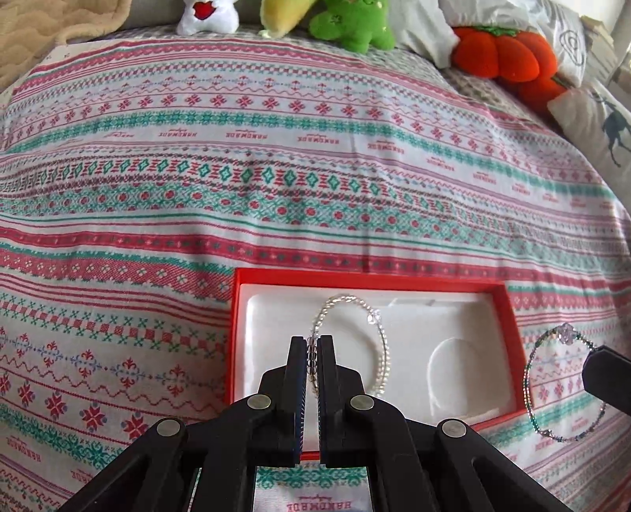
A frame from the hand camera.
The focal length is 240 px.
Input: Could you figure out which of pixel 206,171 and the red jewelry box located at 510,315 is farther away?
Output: pixel 206,171
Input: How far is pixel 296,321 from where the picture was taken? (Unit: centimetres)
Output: 15.5 centimetres
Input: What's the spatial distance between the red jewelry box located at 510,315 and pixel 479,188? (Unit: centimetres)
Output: 20.0 centimetres
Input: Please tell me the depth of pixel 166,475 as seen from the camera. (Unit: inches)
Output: 1.8 inches
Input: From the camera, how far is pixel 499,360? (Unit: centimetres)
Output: 16.2 centimetres
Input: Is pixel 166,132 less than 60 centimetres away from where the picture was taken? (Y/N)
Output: Y
